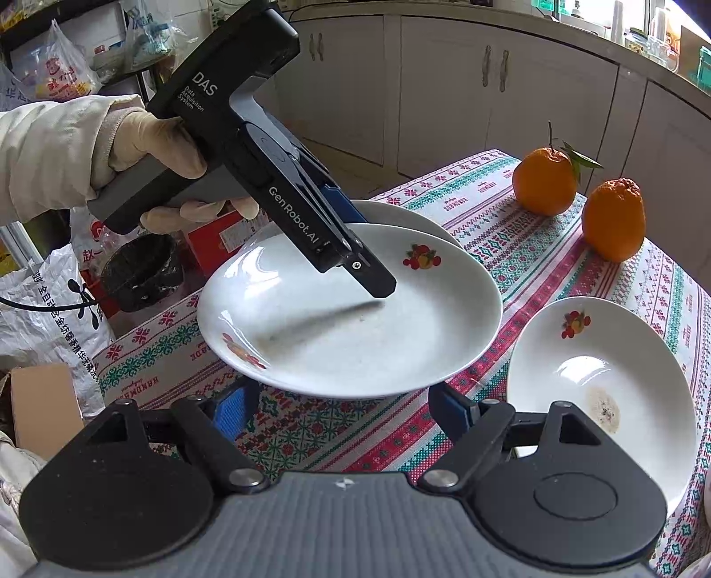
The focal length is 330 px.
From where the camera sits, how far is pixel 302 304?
0.182m

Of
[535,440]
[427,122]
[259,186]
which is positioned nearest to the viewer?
[535,440]

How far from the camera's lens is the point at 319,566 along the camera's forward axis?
37 mm

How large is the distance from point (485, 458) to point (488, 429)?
0.014m

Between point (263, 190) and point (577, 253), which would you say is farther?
point (577, 253)

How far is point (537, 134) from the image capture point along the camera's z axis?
0.778 metres

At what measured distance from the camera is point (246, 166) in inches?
5.73

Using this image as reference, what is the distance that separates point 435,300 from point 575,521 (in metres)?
0.153

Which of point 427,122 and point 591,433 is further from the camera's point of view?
point 427,122

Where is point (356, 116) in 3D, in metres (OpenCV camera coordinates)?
(0.050, -0.828, 1.286)

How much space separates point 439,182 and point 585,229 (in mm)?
185

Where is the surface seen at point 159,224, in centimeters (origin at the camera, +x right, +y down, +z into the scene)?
(-12.7, -5.5, 19.7)

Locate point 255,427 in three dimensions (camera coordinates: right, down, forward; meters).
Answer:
(-0.056, 0.076, 0.192)

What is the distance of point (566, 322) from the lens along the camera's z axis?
8.18 inches

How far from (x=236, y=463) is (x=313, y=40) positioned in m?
1.643

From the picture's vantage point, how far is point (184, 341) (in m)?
0.237

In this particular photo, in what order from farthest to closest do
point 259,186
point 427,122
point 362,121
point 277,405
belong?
point 362,121
point 427,122
point 277,405
point 259,186

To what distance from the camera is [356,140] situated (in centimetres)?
138.7

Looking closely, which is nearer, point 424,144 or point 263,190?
point 263,190

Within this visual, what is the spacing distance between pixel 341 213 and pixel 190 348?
6.39 inches

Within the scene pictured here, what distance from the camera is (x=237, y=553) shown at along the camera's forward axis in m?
0.038

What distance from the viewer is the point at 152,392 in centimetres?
20.4

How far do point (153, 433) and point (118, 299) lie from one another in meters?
0.857
